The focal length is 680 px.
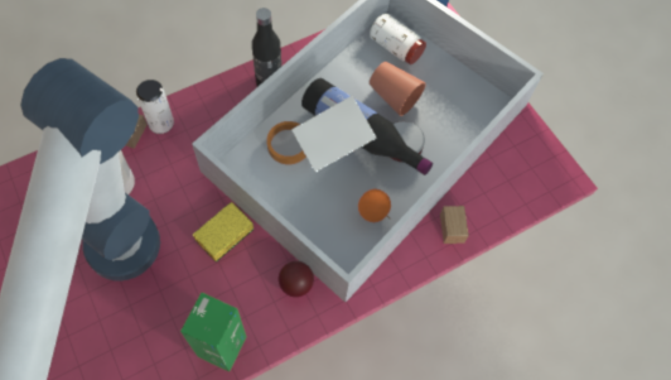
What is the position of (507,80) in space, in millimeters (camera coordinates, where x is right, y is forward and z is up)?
(371, 1457, 238)

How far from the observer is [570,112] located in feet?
7.892

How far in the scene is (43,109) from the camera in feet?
2.965

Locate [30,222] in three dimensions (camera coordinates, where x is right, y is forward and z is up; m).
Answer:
(-0.403, 0.888, -0.043)

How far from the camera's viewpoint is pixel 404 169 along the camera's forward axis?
140.7cm

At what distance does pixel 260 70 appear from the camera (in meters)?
1.404

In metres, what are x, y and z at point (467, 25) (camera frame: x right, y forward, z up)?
(0.279, 1.425, 0.349)

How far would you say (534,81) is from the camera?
4.500 feet

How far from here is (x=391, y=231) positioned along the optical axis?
1.223m

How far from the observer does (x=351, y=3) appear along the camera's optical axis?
2579 millimetres

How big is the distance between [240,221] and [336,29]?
457mm

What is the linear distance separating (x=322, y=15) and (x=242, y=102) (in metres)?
1.326

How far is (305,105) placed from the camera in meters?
1.403

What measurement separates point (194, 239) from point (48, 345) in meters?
0.445

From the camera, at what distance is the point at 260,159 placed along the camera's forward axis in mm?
1404
